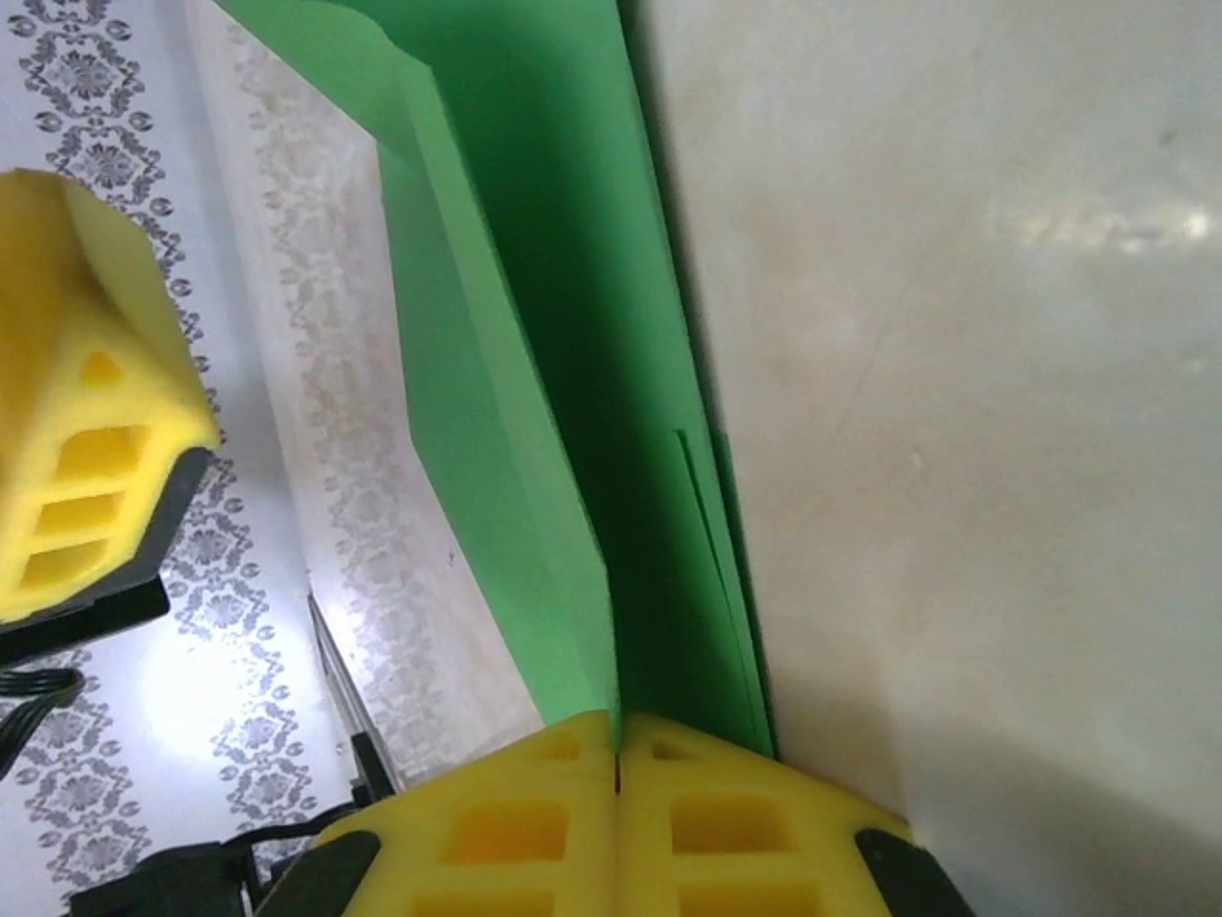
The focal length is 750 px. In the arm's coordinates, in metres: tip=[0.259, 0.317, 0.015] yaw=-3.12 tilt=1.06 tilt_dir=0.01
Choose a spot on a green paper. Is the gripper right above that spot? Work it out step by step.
Green paper: pixel (531, 75)
Where the gripper would land: (674, 725)
Offset right in the image ≈ -0.028 m
Offset up in the image ≈ 0.076 m
Image right, in the arm's axes = (cos(yaw), sin(yaw)) = (cos(-3.12), sin(-3.12)) = (-1.000, -0.022)
Image up, in the arm's axes = (-sin(yaw), cos(yaw)) = (0.022, -1.000)
Move = offset right × image right + offset up × image up = -0.028 × (-1.000, -0.022) + 0.076 × (0.022, -1.000) = (0.030, -0.075) m
Goal = tip + move = (0.259, 0.317) + (0.030, -0.075) = (0.289, 0.242) m
Distance to move = √(0.030² + (-0.075)²) = 0.081 m
Lined up (within 0.02 m)? 0.081 ≥ 0.02, so no
